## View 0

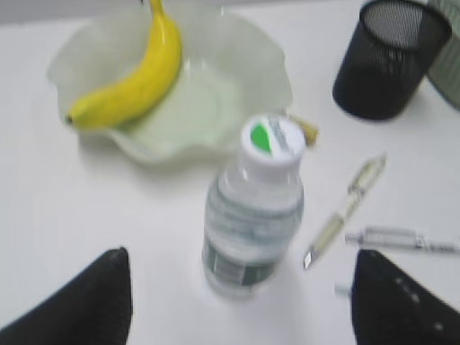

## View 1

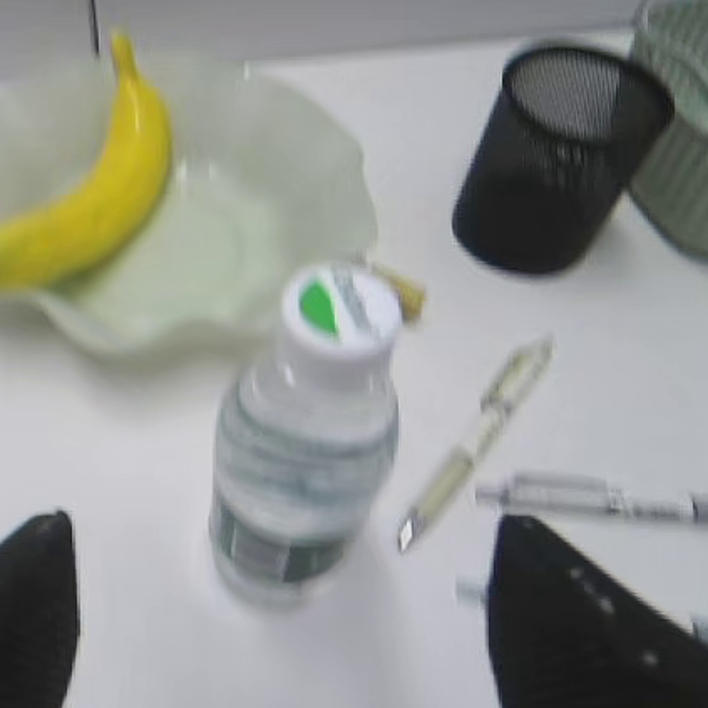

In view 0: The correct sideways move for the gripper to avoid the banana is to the right.
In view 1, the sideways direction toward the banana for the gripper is left.
